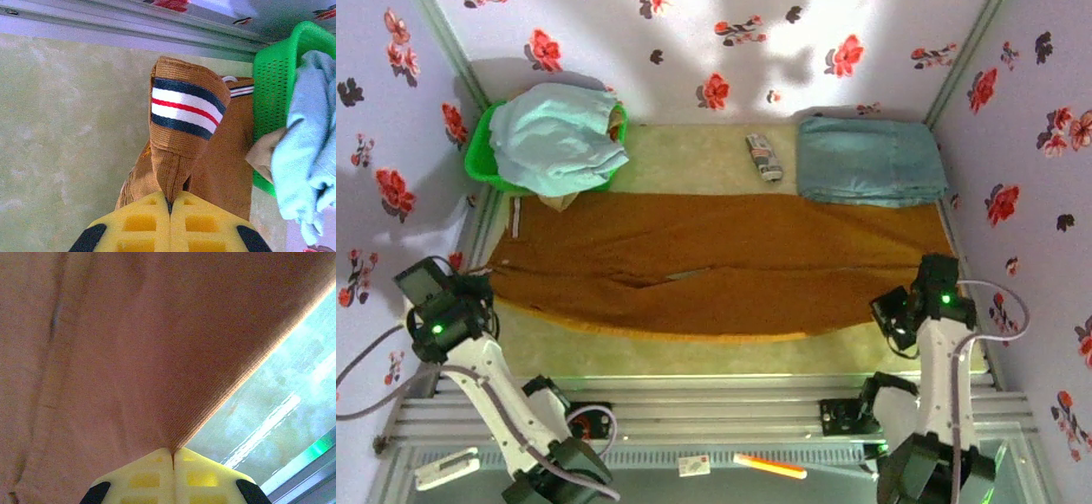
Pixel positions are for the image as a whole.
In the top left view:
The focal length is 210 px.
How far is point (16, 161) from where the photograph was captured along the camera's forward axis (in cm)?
20.5

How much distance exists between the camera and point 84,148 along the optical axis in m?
0.245

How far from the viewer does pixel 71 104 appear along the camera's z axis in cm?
23.2

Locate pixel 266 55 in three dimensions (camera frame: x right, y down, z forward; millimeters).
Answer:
(196, -140, 410)

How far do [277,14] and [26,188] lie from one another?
1.607ft

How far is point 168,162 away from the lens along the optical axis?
3.66 inches

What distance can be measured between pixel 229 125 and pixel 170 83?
0.302 metres

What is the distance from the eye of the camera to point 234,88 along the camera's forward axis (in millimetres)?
382

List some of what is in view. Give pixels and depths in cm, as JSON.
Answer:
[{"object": "blue clothes", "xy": [309, 158], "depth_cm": 30.5}, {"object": "ochre trousers", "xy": [178, 158], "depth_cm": 9.4}]

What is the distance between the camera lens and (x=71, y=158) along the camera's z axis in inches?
9.33

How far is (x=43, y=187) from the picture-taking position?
0.221 metres

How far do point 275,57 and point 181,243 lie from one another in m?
0.418

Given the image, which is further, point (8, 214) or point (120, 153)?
point (120, 153)

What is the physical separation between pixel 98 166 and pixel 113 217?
20.4 centimetres

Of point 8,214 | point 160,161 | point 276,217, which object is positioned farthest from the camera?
point 276,217

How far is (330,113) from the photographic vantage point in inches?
12.53

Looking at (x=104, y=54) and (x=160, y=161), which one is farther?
(x=104, y=54)

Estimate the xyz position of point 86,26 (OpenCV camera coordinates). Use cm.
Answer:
(-9.7, -11.9, 24.5)
